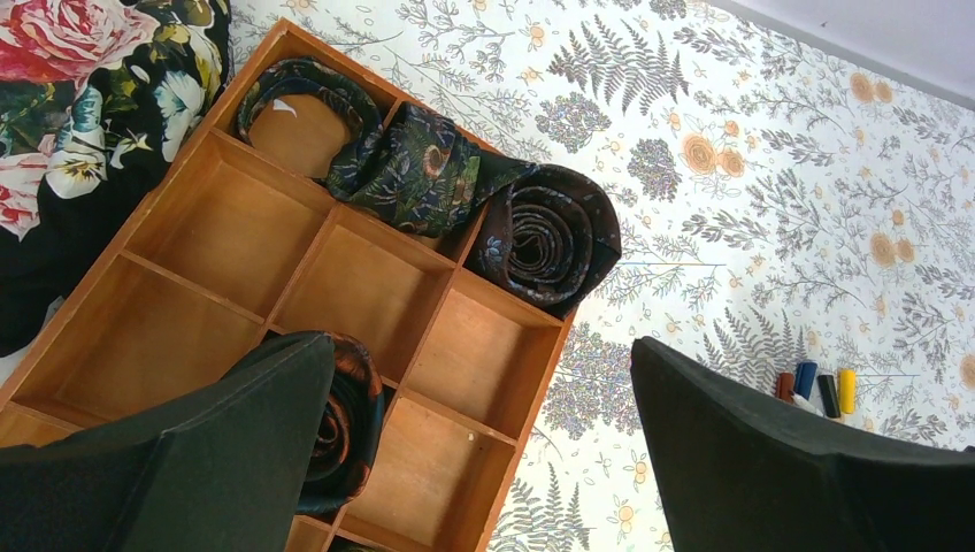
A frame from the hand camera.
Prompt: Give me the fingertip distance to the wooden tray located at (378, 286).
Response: 20.9 centimeters

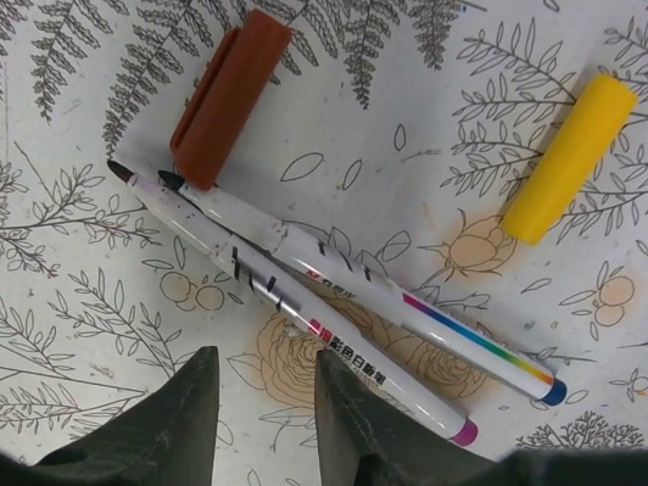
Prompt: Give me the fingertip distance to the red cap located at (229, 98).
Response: 6.9 centimeters

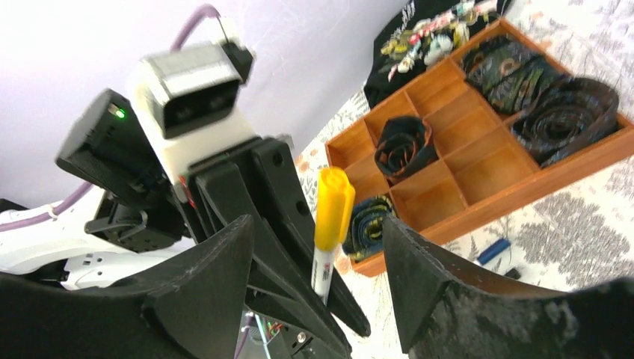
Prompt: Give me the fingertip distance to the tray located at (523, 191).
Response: 31.1 centimeters

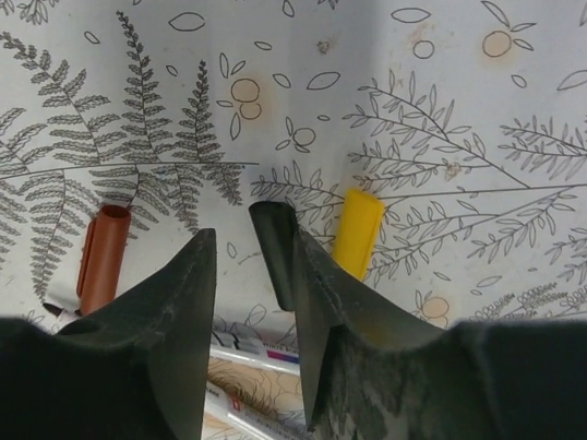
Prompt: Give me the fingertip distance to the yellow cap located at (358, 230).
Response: 3.6 centimeters

